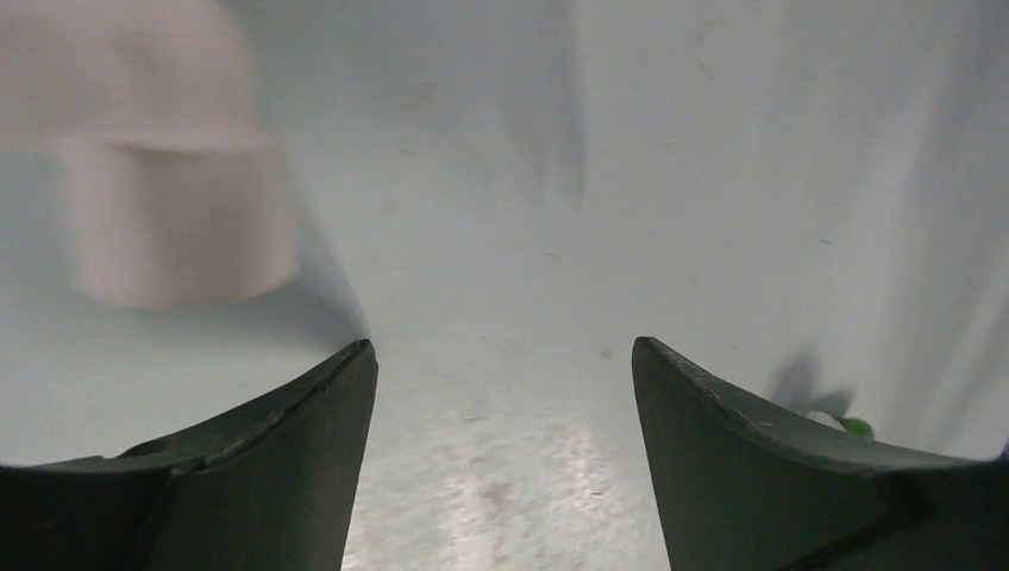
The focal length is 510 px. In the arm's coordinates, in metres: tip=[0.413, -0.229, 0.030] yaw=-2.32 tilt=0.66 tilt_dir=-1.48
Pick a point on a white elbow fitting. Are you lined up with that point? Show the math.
White elbow fitting: pixel (127, 71)
Spot straight below the gripper: (472, 319)
Error right in the picture ≈ -0.074 m
Error up in the picture ≈ 0.076 m
Picture right, in the arm's axes = (cos(yaw), sin(yaw)) = (cos(-2.32), sin(-2.32)) = (-0.681, -0.732)
Picture up, in the arm's axes = (-sin(yaw), cos(yaw)) = (0.732, -0.681)
Move = error right × picture right + error up × picture up = -0.074 × (-0.681, -0.732) + 0.076 × (0.732, -0.681) = (0.106, 0.002) m
Goal = tip + move = (0.413, -0.229) + (0.106, 0.002) = (0.519, -0.227) m
Length of the move = √(0.106² + 0.002²) = 0.106 m
Lined up (within 0.02 m)? 0.106 ≥ 0.02, so no
